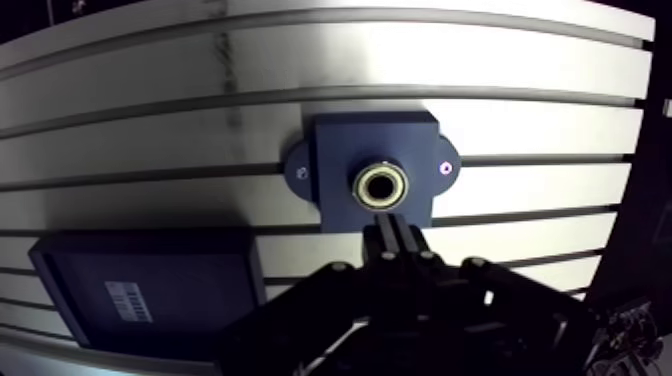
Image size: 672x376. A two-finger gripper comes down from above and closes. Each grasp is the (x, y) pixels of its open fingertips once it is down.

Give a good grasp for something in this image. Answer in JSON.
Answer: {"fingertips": [[356, 101], [358, 225]]}

